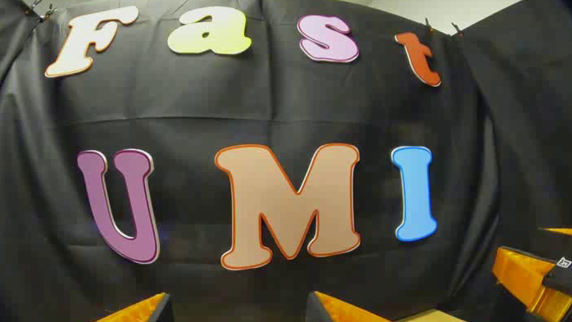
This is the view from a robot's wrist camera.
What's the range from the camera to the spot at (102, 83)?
Estimated at 569 millimetres.

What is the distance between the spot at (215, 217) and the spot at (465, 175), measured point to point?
~839 millimetres

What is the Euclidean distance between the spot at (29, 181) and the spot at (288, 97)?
769 millimetres or so.

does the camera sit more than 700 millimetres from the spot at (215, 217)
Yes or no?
No.

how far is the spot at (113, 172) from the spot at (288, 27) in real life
Straight line: 677 millimetres.

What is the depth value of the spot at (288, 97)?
Close to 662 millimetres.

